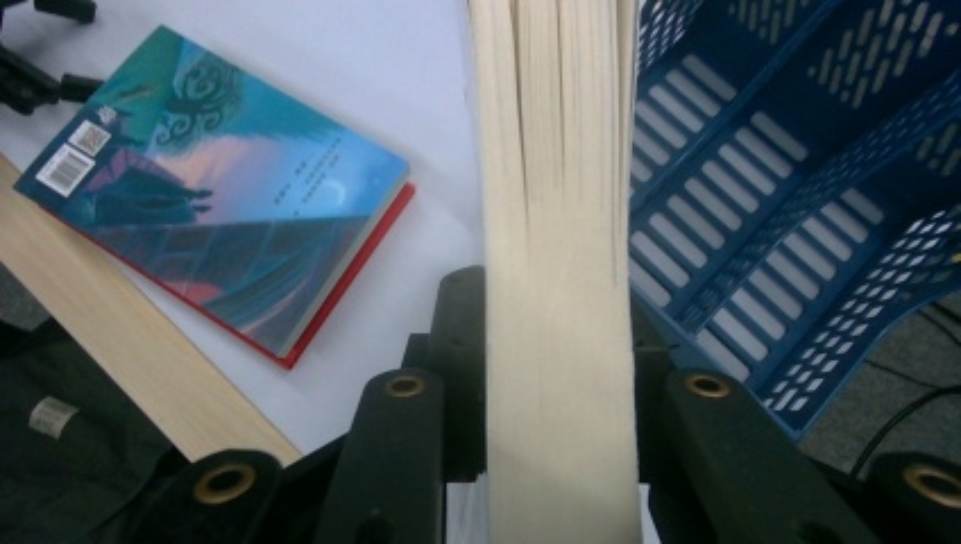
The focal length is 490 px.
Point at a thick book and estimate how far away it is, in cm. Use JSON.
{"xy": [211, 180], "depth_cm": 36.3}
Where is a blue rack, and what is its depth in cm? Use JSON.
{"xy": [796, 168], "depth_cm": 42.8}
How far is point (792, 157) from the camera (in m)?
0.431
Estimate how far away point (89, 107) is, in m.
0.376
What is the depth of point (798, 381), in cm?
33.2
